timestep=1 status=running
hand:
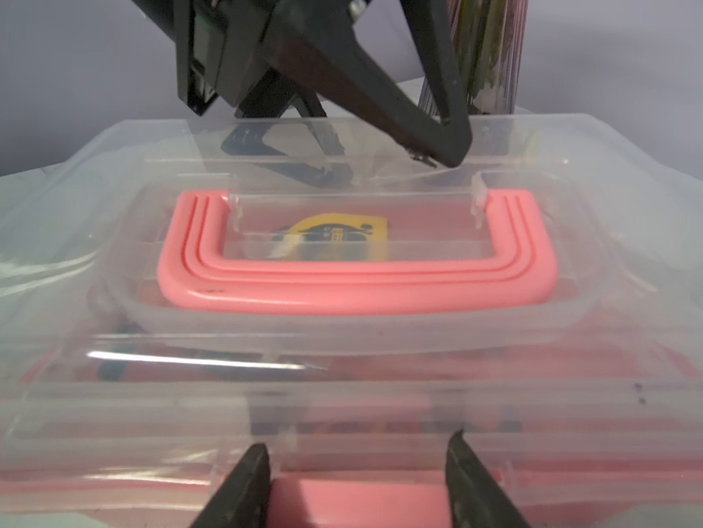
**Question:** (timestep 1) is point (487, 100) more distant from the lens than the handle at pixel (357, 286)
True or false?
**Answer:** True.

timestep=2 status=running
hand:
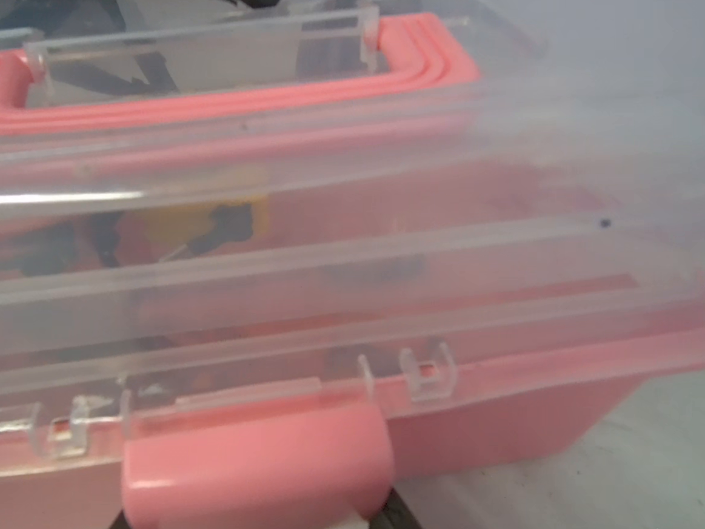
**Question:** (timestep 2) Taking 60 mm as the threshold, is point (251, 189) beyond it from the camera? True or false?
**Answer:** True.

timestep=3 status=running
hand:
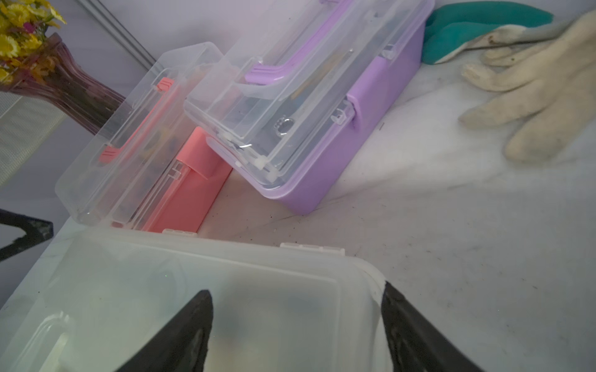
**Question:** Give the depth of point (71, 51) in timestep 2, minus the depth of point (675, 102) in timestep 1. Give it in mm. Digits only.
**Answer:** -288

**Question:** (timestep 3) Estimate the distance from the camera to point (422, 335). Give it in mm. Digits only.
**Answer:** 67

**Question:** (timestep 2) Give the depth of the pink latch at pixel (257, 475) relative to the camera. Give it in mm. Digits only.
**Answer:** 70

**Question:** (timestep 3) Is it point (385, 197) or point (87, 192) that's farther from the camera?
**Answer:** point (87, 192)

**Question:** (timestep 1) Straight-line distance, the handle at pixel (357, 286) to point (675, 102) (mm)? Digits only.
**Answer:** 490

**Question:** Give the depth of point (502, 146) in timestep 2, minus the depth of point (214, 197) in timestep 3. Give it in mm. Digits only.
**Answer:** -237

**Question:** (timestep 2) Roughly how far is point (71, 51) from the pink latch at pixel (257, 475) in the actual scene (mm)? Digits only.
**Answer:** 104

